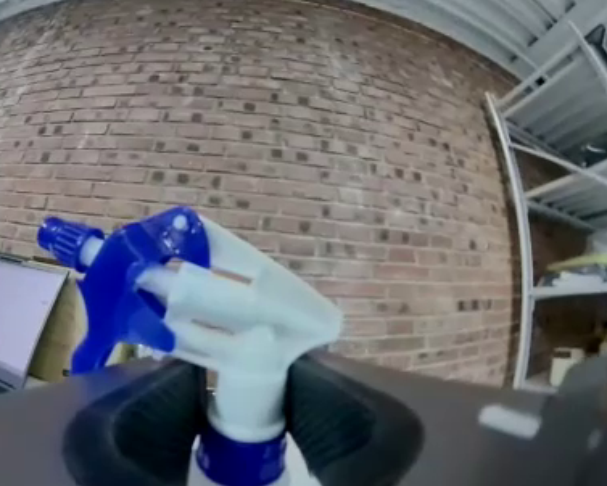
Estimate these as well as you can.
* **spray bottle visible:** Yes
